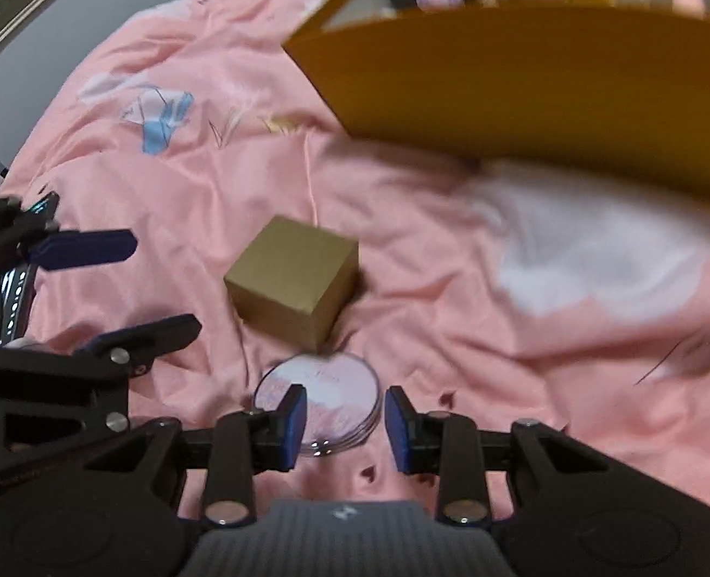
<question>depth from camera for the small tan cardboard cube near (294, 281)
[inches] Digits only.</question>
<answer>8.7</answer>
<question>depth from camera for pixel (657, 420)
[inches] Digits only.</question>
<answer>5.6</answer>
<question>depth from camera for the orange container near (544, 91)
[inches] Digits only.</question>
<answer>6.7</answer>
<question>depth from camera for the round pink tin near (321, 395)
[inches] Digits only.</question>
<answer>8.5</answer>
<question>depth from camera for pixel (515, 341)
[inches] Digits only.</question>
<answer>7.8</answer>
<question>depth from camera for pixel (105, 348)
[inches] Digits only.</question>
<answer>4.9</answer>
